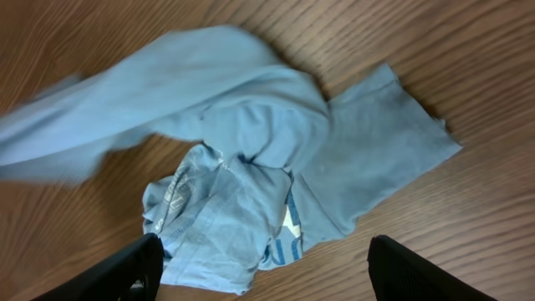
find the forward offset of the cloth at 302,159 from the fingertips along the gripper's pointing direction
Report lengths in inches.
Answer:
6.0 in
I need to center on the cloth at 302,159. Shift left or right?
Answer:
right
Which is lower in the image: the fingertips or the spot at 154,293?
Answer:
the spot at 154,293
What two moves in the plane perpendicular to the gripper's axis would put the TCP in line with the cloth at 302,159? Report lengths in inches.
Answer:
right by 1.3 in, down by 1.6 in
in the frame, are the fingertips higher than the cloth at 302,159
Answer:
no
